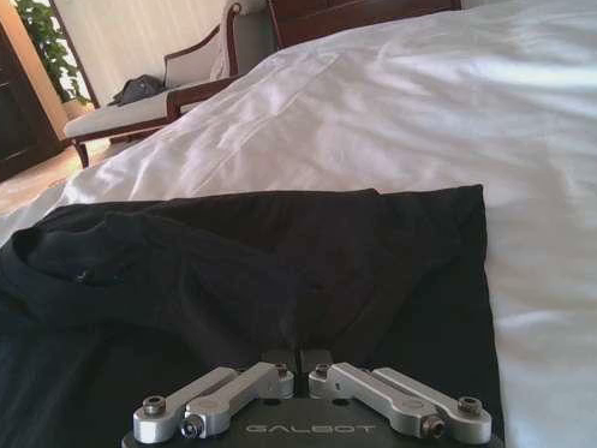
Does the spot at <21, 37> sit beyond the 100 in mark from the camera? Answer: Yes
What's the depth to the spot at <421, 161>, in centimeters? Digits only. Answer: 50.9
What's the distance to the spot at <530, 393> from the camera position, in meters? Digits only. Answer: 0.229
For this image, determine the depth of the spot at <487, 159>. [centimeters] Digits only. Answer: 47.8
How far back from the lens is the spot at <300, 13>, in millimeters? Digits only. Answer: 3099
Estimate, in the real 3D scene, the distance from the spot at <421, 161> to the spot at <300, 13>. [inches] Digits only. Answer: 113.9
